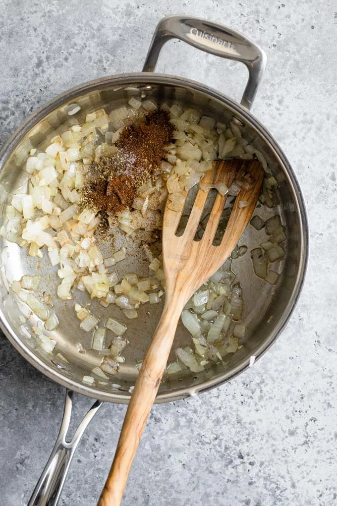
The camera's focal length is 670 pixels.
Find the distance between the slotted wooden spatula head located at column 202, row 252 and the camera. Report lengths in mm. Just the number. 614
how far away is the spot at column 149, row 392 from the camera in this shot
Report lengths in mm. Just the number. 547
What distance is the white onion piece located at column 237, row 302 from the camera at in mm? Just the number. 654
what is distance of the pan handle located at column 210, row 45 to the camera
Report lengths in mm. Just the number. 564
